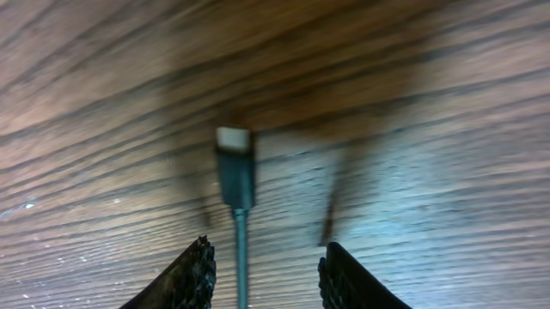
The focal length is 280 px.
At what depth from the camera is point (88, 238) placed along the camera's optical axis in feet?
0.387

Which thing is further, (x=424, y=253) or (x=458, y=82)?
(x=424, y=253)

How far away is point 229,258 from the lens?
0.113 m

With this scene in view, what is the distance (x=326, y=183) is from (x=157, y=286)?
54mm

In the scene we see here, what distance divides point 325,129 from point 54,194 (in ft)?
0.344

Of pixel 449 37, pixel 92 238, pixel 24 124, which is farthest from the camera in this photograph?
pixel 92 238

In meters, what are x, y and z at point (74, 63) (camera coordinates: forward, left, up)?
(0.077, 0.055, 0.025)

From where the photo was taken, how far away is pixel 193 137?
0.277ft

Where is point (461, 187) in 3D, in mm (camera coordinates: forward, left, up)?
(82, -56, -10)

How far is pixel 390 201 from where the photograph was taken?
8.8cm

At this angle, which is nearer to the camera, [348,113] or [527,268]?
[348,113]

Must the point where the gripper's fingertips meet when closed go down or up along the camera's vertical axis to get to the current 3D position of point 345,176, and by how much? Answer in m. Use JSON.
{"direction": "up", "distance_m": 0.028}

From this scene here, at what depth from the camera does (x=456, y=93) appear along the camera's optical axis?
2.68 inches

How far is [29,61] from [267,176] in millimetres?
76

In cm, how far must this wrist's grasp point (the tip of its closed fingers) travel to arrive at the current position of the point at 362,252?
3.4

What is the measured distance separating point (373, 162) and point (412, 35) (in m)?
0.035

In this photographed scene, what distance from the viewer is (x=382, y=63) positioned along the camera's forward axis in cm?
6.7

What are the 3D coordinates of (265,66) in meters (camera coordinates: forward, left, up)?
(0.071, 0.002, 0.022)

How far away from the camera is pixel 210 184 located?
0.094 metres

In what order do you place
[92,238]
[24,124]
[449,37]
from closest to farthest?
[449,37], [24,124], [92,238]

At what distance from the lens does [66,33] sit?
7.2 cm

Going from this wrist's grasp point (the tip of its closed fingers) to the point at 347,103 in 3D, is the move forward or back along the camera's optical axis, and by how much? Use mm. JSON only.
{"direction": "back", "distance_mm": 22}

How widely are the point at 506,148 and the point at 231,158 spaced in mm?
76

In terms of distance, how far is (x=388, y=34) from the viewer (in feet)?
0.208

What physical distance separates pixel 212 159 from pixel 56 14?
5.5 centimetres

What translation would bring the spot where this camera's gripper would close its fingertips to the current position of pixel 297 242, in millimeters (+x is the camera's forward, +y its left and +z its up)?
(8, -10, 2)

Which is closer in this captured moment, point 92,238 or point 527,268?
point 527,268
